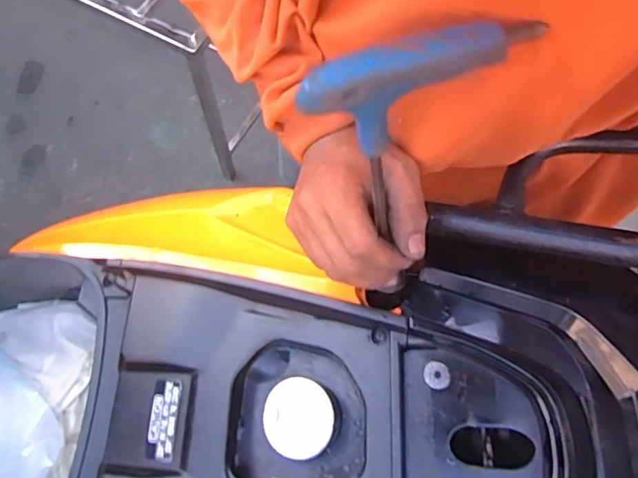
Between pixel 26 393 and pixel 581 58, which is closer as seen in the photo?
pixel 581 58

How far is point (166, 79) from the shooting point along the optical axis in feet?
4.542

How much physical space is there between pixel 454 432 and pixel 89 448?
287 millimetres

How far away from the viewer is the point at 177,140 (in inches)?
52.81

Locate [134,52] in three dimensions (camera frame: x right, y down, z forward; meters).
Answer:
(-0.548, -0.554, 1.430)

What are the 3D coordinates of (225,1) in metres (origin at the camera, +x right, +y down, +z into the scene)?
(-0.067, -0.169, 0.345)

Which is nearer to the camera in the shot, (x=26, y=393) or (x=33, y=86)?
(x=26, y=393)

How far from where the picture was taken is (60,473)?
20.85 inches

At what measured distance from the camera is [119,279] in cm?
45.8

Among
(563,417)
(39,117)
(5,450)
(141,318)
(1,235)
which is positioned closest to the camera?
(563,417)

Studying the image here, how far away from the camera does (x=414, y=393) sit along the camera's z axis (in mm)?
358

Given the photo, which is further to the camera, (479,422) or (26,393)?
(26,393)

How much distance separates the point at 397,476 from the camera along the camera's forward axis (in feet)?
1.113

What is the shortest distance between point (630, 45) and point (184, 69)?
4.499 feet

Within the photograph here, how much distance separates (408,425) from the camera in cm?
35.1

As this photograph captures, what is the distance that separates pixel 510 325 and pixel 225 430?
0.219 m

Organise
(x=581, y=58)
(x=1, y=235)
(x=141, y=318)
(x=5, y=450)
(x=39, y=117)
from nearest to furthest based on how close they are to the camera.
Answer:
(x=581, y=58) < (x=141, y=318) < (x=5, y=450) < (x=1, y=235) < (x=39, y=117)

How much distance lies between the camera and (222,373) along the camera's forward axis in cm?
39.7

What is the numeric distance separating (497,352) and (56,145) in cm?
135.0

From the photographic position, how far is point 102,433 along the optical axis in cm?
41.1

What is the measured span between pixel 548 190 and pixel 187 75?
1.212 m

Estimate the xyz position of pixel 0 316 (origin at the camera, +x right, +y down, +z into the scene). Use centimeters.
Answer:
(-43.4, 10.5, 65.9)

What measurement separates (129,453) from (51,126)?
1250mm
